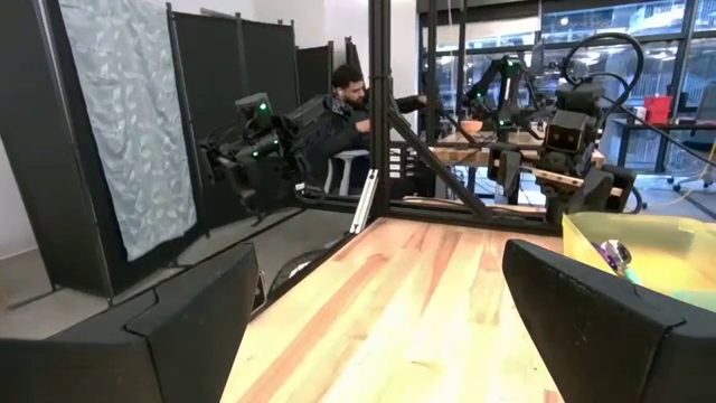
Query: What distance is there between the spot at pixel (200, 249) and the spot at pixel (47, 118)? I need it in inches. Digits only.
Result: 51.2
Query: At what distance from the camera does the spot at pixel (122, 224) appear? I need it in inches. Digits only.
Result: 83.1
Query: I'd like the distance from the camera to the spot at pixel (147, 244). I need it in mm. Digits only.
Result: 2312
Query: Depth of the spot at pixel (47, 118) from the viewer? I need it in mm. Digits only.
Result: 1877
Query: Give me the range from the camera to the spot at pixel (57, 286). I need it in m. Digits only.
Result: 2.255
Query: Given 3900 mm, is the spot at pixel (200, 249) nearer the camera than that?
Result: yes
